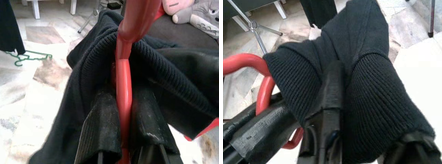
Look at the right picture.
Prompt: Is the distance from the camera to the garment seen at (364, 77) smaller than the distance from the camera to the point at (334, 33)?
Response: Yes

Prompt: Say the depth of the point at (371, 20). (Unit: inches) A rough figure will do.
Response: Approximately 4 inches

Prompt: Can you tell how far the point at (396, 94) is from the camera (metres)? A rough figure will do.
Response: Approximately 0.06 metres

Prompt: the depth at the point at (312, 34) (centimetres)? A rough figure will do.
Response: Approximately 111 centimetres

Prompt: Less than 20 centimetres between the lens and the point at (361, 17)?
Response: Yes

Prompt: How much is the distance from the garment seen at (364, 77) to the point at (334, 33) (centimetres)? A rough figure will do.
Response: Approximately 6 centimetres

